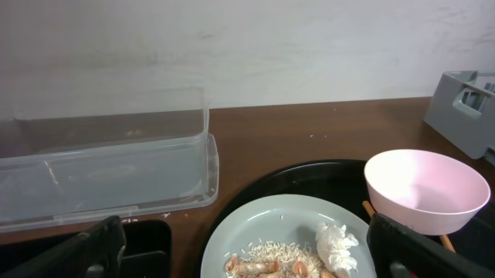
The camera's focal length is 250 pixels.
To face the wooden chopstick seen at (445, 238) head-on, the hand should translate 21cm right and 14cm down.
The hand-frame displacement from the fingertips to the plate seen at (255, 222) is 1cm right, 15cm down and 16cm forward.
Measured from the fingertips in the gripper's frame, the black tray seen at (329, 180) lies 12cm right, 14cm down and 23cm forward.
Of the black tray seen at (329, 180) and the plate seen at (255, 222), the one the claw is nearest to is the plate.
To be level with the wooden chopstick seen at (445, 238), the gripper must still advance 12cm.
